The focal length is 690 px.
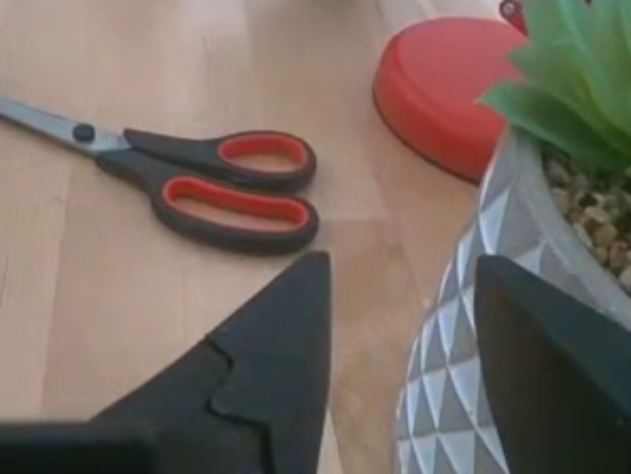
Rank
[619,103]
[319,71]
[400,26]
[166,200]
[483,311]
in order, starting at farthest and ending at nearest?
[400,26]
[319,71]
[166,200]
[619,103]
[483,311]

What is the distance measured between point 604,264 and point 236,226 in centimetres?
17.8

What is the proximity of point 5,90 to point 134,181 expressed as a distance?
3.92 inches

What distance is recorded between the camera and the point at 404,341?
260 mm

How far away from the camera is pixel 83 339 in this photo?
0.787 feet

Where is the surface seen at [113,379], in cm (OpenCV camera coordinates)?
(-6.6, 4.6, 23.0)

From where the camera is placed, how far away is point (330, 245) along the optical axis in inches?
11.52

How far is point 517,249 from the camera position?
0.135 meters

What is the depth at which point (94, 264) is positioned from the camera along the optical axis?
0.266 m

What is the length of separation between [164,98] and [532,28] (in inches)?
9.80

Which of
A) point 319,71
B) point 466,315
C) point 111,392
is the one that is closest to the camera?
point 466,315

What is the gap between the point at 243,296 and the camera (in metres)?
0.265

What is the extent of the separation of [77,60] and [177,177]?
12.2 centimetres

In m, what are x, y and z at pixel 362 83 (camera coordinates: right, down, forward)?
(0.028, -0.090, 0.396)

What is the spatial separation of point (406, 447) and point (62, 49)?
0.952 ft

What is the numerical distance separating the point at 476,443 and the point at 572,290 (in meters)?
0.061

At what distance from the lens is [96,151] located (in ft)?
1.011

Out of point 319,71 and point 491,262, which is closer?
point 491,262

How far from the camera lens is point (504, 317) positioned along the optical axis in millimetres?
88

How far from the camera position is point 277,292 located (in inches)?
3.36

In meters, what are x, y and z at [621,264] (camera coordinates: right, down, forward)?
(0.059, 0.005, 0.130)

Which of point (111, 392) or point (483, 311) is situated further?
point (111, 392)

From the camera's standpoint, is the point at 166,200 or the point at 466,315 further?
the point at 166,200
